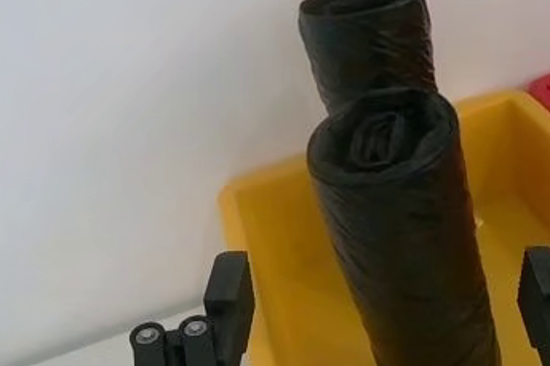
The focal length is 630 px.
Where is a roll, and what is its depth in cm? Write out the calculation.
Position in the image: (408, 261)
Edge pixels: (341, 266), (475, 242)
Apparent span = √((475 − 341)² + (266 − 242)²) = 136 px
Actual span ≈ 4.1 cm
Distance = focal length × actual span ÷ apparent span = 630 × 4.1 ÷ 136 = 19.0 cm
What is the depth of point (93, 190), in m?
0.340
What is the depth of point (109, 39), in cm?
29.2
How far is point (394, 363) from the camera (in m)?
0.211
